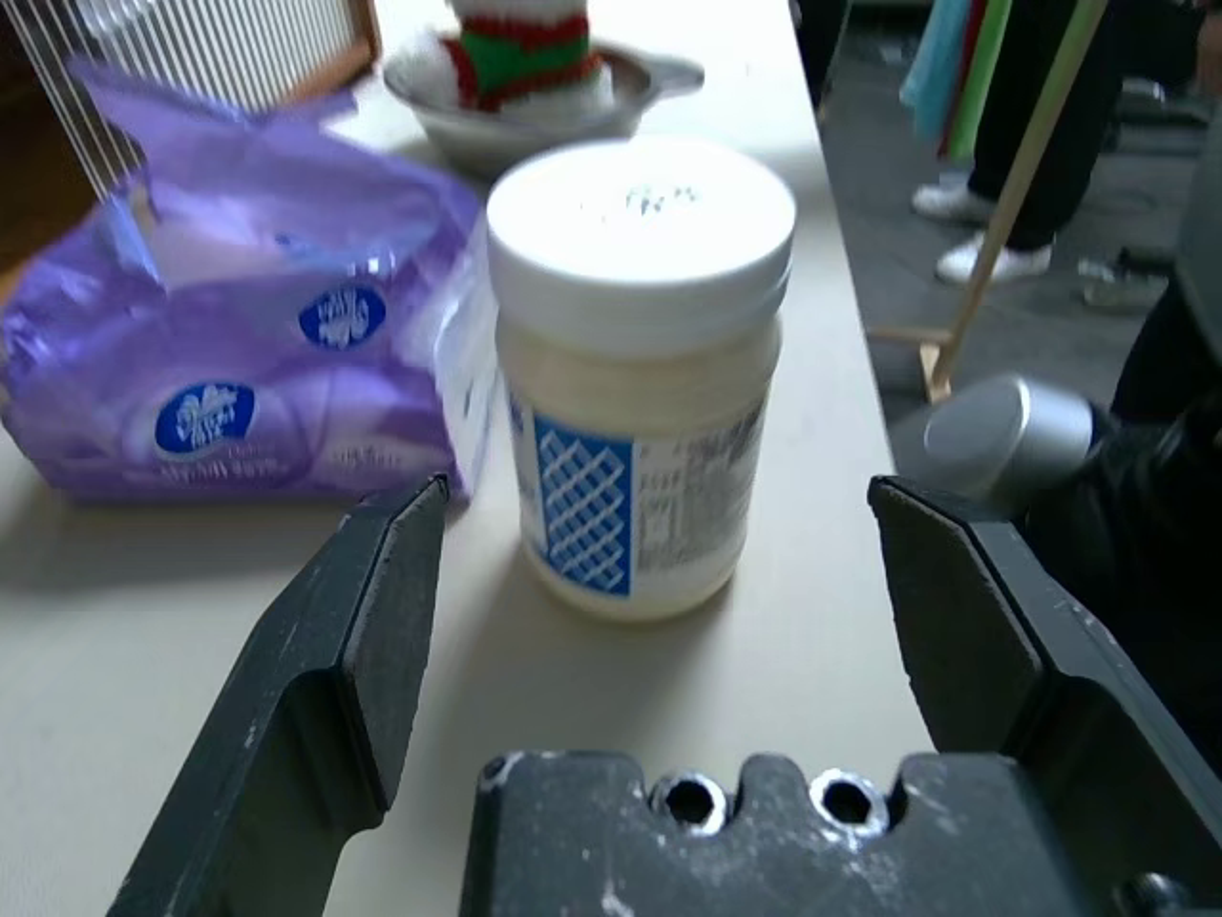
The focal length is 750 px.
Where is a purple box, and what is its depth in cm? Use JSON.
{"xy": [237, 362], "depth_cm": 17.5}
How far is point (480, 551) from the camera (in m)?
0.19
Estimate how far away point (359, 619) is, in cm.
7.1
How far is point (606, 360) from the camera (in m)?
0.12
